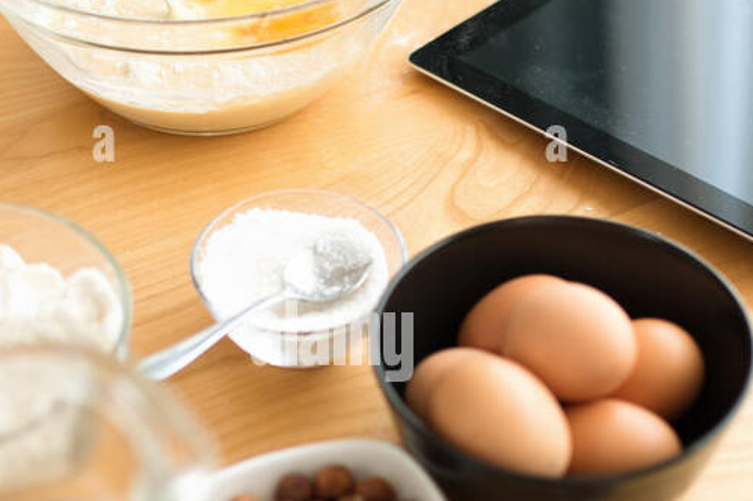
Operator: Say the depth of the black bowl at (598,266). In centimeters, please.
Robot: 67.5
Operator: Give me the depth of the black digital tablet at (703,86). In centimeters, please.
Robot: 78.5
